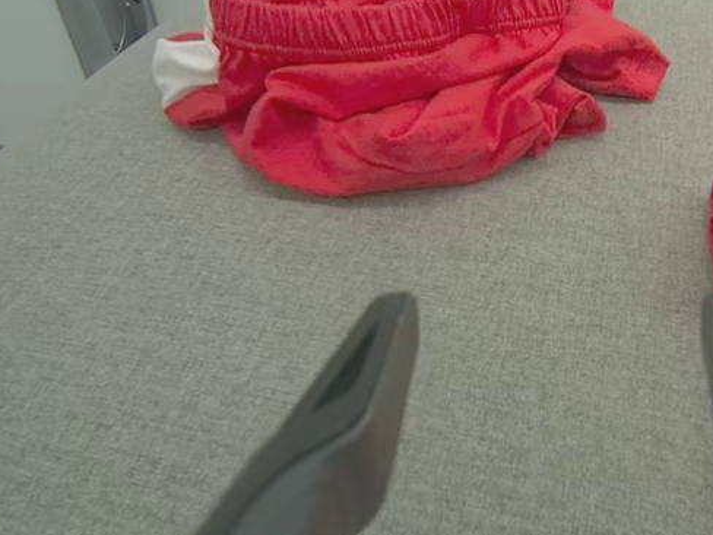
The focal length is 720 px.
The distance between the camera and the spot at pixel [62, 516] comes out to 21.3cm.
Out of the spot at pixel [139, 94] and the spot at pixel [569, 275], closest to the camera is the spot at pixel [569, 275].
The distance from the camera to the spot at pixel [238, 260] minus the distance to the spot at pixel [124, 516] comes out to 5.2cm.
